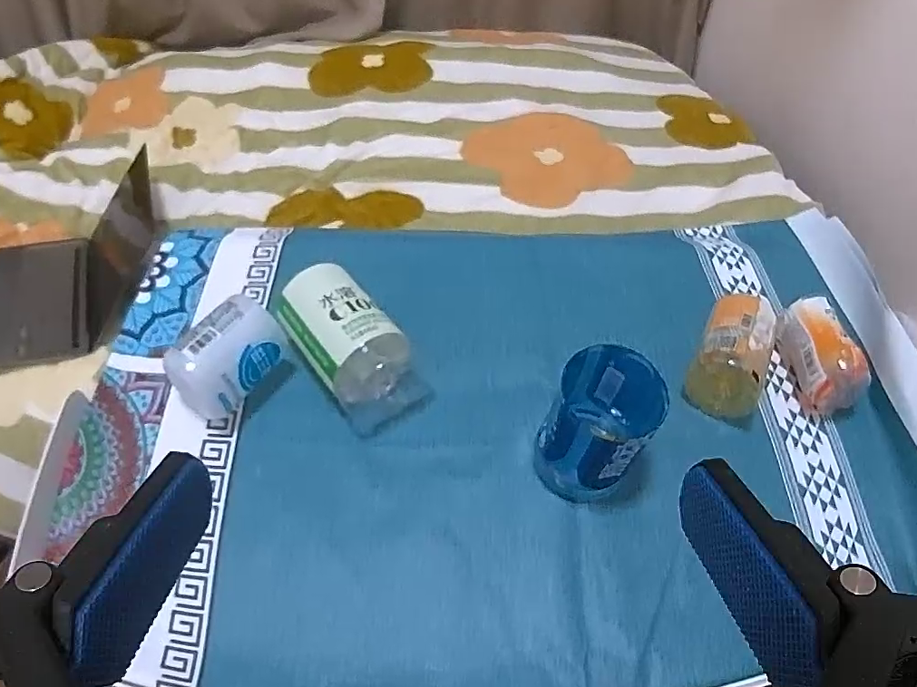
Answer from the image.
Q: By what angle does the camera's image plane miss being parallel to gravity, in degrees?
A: 51 deg.
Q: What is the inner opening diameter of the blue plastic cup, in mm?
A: 58 mm.
